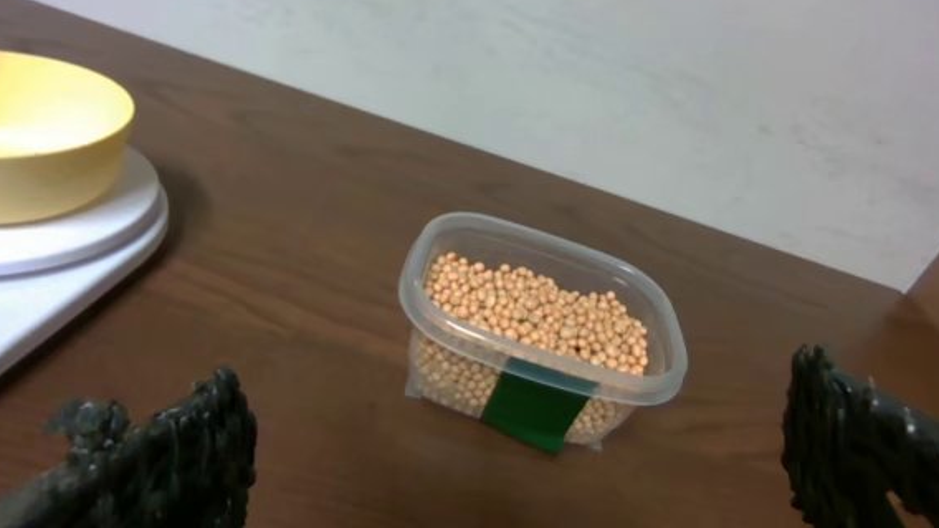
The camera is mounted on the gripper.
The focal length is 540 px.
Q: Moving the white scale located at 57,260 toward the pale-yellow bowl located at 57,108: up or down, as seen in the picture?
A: Up
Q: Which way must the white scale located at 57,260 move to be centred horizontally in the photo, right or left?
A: Right
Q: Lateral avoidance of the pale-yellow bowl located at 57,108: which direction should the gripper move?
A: Right
